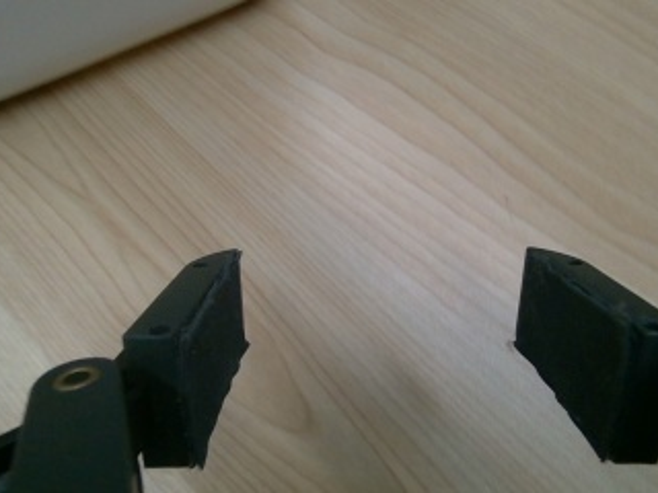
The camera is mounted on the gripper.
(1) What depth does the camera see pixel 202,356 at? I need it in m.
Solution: 0.074 m.
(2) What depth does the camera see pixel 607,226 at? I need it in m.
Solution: 0.158 m.
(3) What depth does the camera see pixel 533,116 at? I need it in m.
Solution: 0.177 m.
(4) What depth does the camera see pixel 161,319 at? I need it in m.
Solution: 0.071 m.
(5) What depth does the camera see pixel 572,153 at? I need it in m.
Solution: 0.171 m.
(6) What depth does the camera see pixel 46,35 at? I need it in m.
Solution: 0.142 m.
